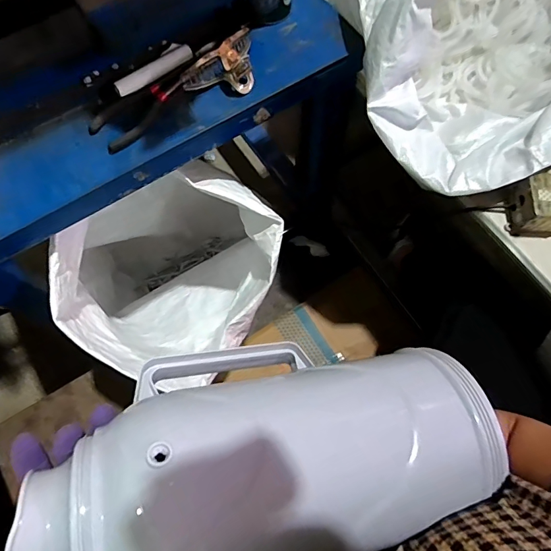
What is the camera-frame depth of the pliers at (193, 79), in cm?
54.2
